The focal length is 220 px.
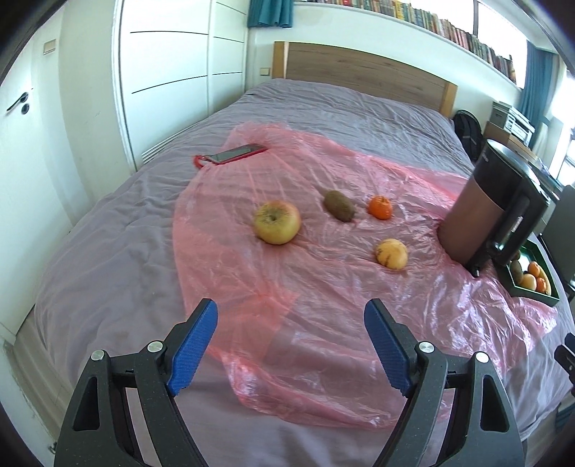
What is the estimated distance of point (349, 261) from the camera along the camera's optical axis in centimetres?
31.3

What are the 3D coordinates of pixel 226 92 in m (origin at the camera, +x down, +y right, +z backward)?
(-1.112, -0.451, -1.318)

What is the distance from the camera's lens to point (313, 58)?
1283mm

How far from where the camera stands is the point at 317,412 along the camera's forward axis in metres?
0.163

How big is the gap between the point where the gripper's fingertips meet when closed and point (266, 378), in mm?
111

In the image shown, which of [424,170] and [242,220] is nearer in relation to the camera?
[242,220]

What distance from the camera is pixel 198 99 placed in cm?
103.5

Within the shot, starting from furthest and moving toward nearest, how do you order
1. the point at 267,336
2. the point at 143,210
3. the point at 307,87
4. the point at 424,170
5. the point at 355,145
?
the point at 307,87, the point at 355,145, the point at 424,170, the point at 143,210, the point at 267,336

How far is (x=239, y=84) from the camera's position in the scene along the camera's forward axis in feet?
4.840

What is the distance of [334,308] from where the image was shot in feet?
0.834

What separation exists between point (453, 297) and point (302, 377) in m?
0.255

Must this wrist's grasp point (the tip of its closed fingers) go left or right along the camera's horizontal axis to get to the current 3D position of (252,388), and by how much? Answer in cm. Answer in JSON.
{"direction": "left", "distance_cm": 3.3}

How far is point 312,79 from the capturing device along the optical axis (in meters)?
1.409

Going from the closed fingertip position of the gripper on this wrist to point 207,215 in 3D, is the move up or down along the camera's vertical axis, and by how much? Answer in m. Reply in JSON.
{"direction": "up", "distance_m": 0.080}

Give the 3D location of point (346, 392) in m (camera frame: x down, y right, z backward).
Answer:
(0.149, 0.059, -0.177)

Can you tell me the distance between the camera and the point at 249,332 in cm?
22.1

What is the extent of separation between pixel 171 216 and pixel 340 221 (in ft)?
0.990

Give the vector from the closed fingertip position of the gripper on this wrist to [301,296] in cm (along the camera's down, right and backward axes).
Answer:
(3.1, 1.7, -13.2)

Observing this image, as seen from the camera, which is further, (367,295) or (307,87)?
(307,87)

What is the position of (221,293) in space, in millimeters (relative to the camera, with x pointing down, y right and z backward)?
(62, -81, -255)

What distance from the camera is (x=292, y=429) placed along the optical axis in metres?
0.154

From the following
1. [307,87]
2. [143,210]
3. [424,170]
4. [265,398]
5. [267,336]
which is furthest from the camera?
[307,87]

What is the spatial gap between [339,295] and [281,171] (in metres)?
0.296

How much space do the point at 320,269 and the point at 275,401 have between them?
180 mm

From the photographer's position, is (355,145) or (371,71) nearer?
(355,145)

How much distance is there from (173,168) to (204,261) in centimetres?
32.9

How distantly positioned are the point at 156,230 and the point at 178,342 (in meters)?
0.317
